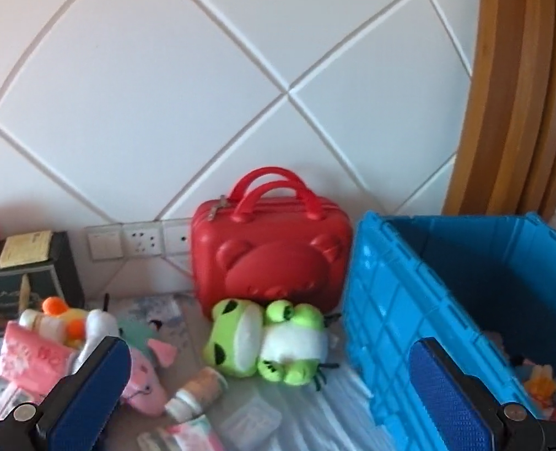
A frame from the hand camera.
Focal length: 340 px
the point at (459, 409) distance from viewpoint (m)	0.073
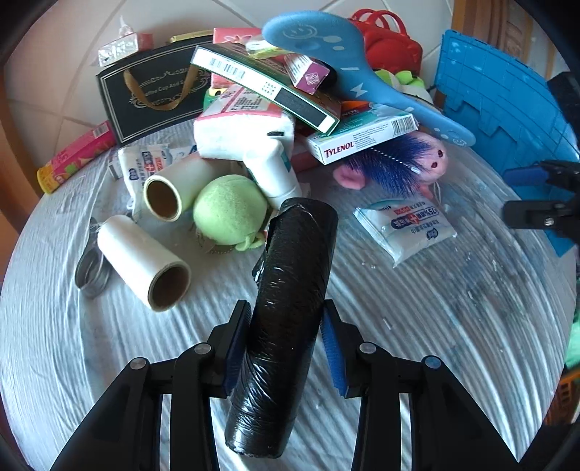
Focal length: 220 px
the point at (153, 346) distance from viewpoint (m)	0.146
